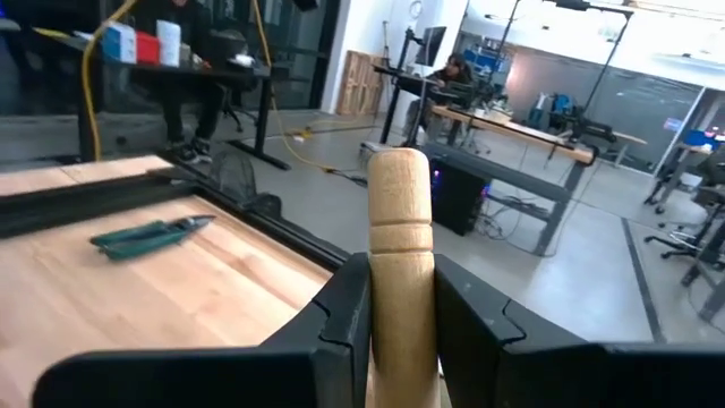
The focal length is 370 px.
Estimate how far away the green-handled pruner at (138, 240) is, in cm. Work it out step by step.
True span ≈ 14.7 cm
Opposite edges: (100, 250), (209, 223)
Span in the image = sqrt((209 - 100)^2 + (250 - 223)^2) = 112 px
Distance = focal length * true span / span in the image = 370 * 14.7 / 112 = 48.6 cm
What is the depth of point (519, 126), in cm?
305.4
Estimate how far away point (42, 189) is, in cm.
50.6
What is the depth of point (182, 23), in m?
2.318
